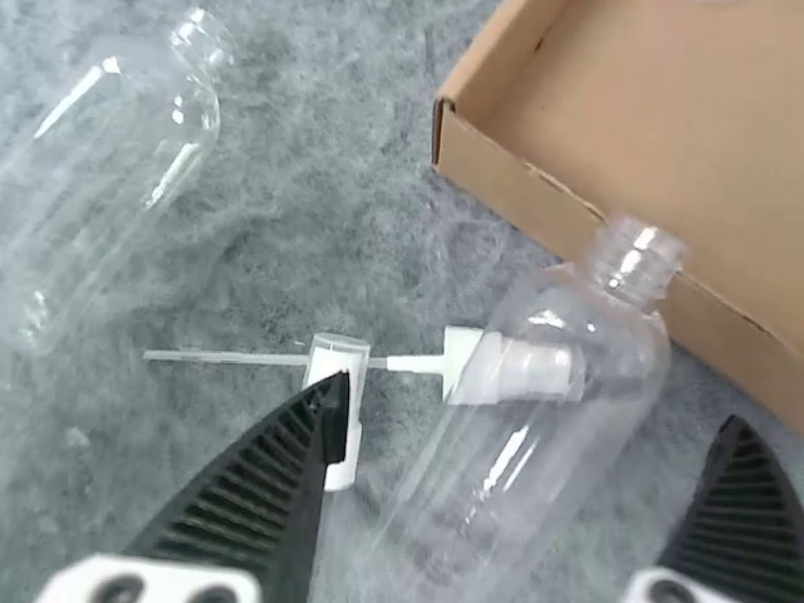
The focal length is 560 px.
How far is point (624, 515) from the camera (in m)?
0.179
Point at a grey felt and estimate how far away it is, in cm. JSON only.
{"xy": [317, 222], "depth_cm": 19.1}
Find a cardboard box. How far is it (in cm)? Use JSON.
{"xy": [584, 109], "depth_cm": 20.1}
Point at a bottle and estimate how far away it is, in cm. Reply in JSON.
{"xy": [98, 166], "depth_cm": 19.6}
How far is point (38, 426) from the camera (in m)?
0.188
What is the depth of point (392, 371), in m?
0.185
